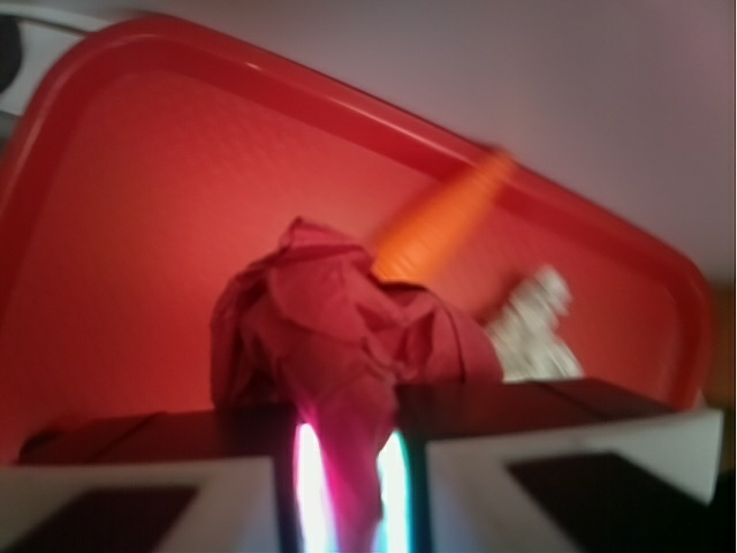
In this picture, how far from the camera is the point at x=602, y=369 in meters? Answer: 0.204 m
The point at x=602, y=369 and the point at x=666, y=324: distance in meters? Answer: 0.055 m
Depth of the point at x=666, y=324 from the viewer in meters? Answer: 0.214 m
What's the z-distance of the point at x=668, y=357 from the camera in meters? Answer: 0.214 m
